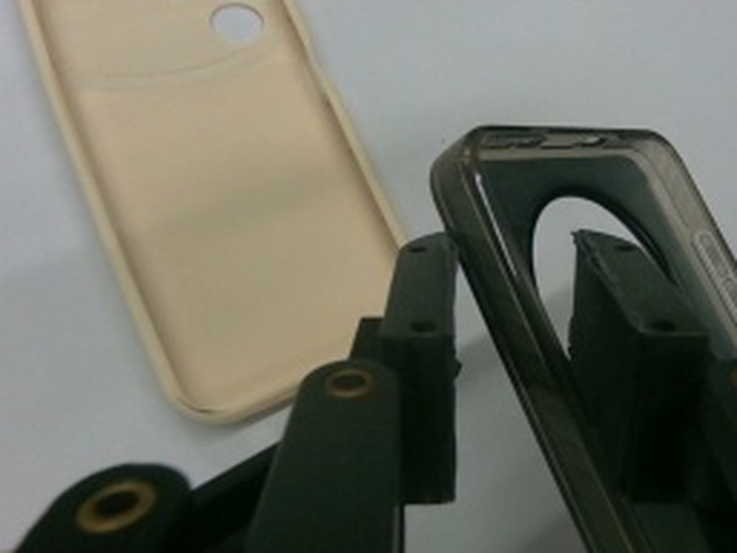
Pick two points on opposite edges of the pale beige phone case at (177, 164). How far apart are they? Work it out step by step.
Actual size ≈ 8.2 cm
Opposite edges: (90, 199), (335, 102)
Size in pixels = √((335 - 90)² + (199 - 102)²) = 264 px
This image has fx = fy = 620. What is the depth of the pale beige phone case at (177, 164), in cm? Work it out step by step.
Depth = focal length × actual size / size in pixels = 620 × 8.2 / 264 = 19.3 cm
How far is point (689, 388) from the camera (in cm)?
7.4
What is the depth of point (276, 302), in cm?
18.8
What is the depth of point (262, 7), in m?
0.225
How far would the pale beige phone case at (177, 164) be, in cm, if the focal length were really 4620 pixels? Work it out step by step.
Depth = focal length × actual size / size in pixels = 4620 × 8.2 / 264 = 143.5 cm
